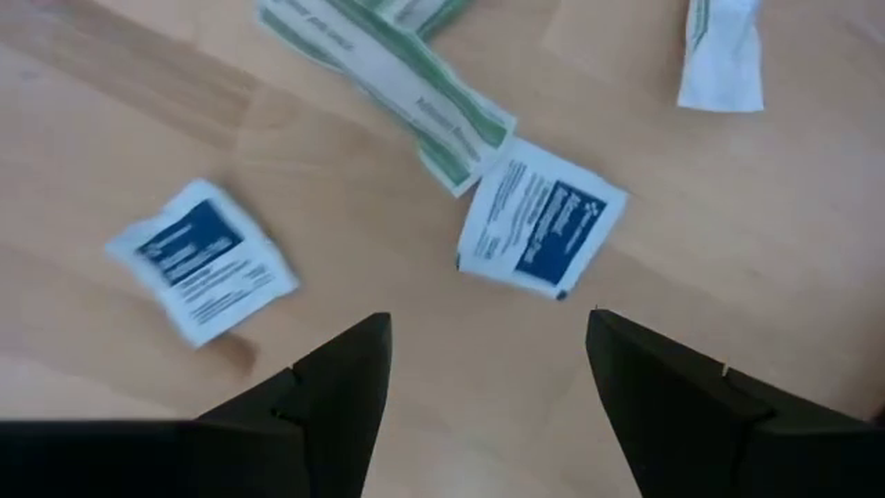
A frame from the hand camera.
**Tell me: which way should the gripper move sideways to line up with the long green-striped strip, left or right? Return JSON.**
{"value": "left"}

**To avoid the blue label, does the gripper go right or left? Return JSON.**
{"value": "left"}

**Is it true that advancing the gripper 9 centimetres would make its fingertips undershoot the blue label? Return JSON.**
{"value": false}

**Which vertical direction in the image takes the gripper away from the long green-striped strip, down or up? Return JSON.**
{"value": "down"}

